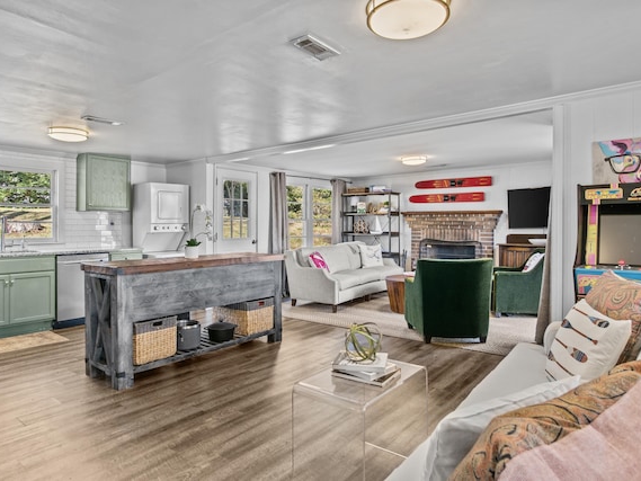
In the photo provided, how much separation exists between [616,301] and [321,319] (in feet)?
13.7

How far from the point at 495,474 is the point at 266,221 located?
7.67 metres

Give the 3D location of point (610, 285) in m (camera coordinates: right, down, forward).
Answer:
(1.48, 0.23, 2.31)

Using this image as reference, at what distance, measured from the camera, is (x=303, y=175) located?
8979 mm

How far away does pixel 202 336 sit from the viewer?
4.49m

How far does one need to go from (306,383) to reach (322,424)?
718 millimetres

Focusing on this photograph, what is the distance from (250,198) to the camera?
7.95m

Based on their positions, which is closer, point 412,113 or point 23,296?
point 412,113

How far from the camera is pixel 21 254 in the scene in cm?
538

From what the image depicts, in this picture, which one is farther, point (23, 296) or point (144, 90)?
point (23, 296)

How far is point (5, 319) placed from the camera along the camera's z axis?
5.14m

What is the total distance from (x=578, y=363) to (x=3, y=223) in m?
6.51

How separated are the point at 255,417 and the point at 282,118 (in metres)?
2.88

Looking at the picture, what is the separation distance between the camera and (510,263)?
7.89 metres

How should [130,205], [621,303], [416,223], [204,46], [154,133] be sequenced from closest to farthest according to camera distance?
[621,303], [204,46], [154,133], [130,205], [416,223]

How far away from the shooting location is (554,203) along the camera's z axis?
3.81 meters

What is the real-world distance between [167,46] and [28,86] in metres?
1.45

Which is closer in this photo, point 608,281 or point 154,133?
point 608,281

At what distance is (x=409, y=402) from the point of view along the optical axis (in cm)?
319

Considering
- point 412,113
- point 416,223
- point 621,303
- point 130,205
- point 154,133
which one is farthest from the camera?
point 416,223

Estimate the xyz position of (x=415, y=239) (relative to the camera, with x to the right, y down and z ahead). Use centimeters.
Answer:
(194, -2, 915)

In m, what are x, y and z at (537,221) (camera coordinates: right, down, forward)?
(3.70, -0.33, 7.64)

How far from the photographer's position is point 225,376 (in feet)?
12.2
